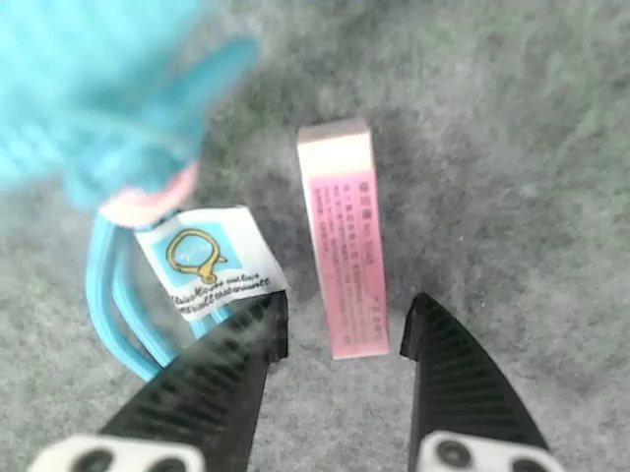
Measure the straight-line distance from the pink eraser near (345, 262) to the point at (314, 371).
My estimate is 4.8 centimeters.
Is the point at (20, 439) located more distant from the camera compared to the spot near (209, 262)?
Yes
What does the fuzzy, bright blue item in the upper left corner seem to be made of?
It seems to be made of soft fabric or yarn.
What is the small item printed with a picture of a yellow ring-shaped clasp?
It is a small white and blue paper or fabric tag with dark writing on it.
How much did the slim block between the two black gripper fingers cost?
The photo doesn't show a price that can be made out, so I can't tell.
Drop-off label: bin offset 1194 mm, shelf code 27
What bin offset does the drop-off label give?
1194 mm
